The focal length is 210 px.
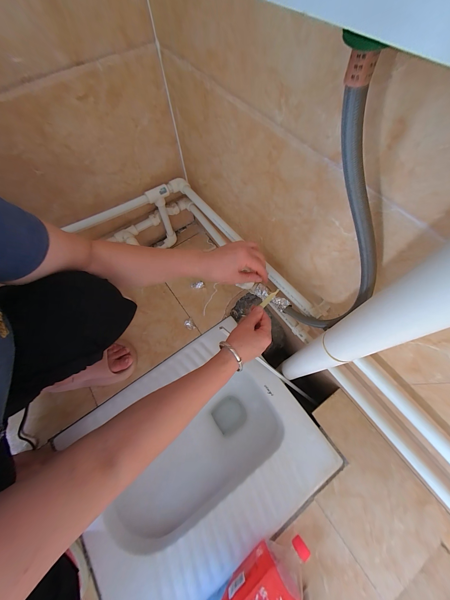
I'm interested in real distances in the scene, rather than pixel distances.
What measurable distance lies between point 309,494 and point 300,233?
20.18 inches

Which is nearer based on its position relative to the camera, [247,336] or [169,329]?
[247,336]

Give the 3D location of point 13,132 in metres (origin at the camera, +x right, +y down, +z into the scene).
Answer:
(-0.361, -0.287, 0.362)

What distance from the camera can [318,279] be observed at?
0.36 meters

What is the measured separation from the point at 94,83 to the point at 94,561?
0.88m

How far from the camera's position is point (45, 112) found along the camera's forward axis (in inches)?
14.42

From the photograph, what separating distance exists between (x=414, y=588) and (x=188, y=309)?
2.859 feet

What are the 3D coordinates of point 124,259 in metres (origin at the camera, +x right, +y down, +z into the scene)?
(-0.154, -0.061, 0.326)

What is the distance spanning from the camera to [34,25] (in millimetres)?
301

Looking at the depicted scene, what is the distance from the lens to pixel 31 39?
30.6cm

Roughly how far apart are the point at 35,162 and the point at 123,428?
50.4cm

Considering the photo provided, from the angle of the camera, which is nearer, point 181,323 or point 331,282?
point 331,282

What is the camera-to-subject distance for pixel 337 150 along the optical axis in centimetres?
21.5

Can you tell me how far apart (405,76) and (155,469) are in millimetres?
742

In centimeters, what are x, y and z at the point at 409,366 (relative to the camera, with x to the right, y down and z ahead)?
(25.4, 9.1, 29.1)

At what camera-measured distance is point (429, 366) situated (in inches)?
10.50

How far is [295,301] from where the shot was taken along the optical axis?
377 mm

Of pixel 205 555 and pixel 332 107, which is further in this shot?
pixel 205 555

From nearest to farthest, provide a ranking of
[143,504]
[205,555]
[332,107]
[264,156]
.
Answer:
1. [332,107]
2. [264,156]
3. [205,555]
4. [143,504]

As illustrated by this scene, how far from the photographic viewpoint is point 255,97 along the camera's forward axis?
26.8 cm

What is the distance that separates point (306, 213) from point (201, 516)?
2.002ft

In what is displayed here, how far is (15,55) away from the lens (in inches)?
12.11

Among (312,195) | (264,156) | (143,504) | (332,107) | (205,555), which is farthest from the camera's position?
(143,504)
